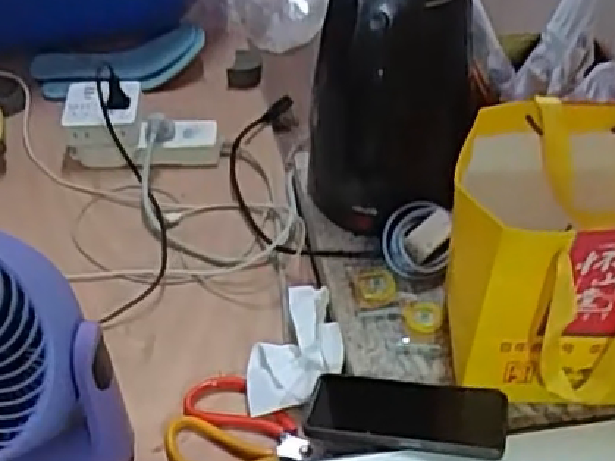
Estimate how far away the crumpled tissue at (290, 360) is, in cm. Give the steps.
Edges: (295, 286), (295, 409)
True size ≈ 11.2 cm
Apparent size = 409 - 286 = 123 px
Focal length ≈ 840 px
Distance from the camera = focal length * true size / apparent size = 840 * 11.2 / 123 = 76.5 cm
